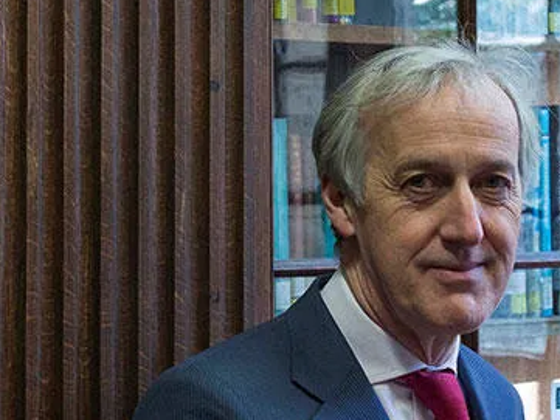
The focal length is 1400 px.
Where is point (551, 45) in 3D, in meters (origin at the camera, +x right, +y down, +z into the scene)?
(0.50, -0.30, 2.56)

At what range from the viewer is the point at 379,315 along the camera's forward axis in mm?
1611

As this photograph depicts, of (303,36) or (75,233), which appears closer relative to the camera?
(75,233)

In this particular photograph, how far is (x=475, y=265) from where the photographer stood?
157 cm

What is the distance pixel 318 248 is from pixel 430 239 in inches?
27.9

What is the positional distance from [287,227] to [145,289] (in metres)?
0.38

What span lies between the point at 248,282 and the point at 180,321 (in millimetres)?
117

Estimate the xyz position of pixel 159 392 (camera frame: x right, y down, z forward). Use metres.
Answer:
(-0.13, 0.19, 1.48)

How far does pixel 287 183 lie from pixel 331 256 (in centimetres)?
14

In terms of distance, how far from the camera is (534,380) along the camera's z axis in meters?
2.51

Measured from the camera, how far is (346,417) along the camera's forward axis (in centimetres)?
152

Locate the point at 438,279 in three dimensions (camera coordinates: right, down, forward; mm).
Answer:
(176, 78, 1556)

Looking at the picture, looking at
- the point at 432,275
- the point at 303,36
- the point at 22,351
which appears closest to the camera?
the point at 432,275

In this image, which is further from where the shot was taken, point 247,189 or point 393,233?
point 247,189

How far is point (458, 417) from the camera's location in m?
1.62

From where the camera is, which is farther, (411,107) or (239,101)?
(239,101)

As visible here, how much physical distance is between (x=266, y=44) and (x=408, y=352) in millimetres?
668

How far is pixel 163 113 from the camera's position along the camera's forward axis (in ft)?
6.45

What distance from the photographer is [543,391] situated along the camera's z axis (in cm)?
252

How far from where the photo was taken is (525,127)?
1.67m

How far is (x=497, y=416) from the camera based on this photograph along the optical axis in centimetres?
175

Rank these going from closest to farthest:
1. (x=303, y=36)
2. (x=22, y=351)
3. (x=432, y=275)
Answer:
(x=432, y=275) < (x=22, y=351) < (x=303, y=36)

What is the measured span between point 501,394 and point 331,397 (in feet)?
1.16
